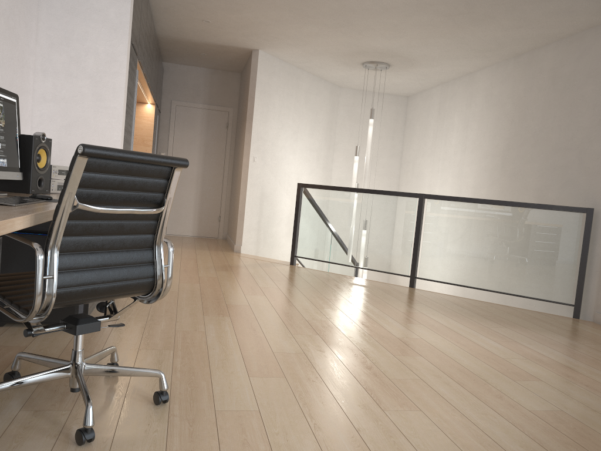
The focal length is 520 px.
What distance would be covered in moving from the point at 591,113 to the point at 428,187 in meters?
3.25

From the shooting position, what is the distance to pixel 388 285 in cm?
552

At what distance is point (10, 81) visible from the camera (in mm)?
3145

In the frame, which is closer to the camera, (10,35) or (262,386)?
(262,386)

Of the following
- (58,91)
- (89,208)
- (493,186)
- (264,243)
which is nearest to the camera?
(89,208)

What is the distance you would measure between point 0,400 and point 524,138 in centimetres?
549

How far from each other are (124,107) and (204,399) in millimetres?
2438

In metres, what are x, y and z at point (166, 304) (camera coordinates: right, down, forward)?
(-0.97, 0.57, 3.77)

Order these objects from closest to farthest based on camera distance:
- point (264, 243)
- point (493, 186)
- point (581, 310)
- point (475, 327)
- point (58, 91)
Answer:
point (58, 91)
point (475, 327)
point (581, 310)
point (493, 186)
point (264, 243)

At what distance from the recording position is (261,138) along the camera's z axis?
7094 mm

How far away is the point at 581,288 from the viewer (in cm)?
467

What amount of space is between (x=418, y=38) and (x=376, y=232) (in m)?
2.19

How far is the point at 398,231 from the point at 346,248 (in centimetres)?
67

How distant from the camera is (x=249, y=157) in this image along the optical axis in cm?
693

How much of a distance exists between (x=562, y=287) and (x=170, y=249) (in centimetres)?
398

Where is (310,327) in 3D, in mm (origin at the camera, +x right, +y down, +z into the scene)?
(69, 688, 3519)

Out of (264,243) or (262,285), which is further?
(264,243)

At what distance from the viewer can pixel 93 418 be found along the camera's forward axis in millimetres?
1729

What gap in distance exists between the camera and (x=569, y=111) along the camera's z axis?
16.8ft

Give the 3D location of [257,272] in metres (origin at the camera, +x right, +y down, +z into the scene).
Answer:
(-0.46, 0.50, 5.54)

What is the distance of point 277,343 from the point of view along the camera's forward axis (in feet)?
10.1

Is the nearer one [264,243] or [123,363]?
[123,363]

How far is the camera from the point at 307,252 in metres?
6.25
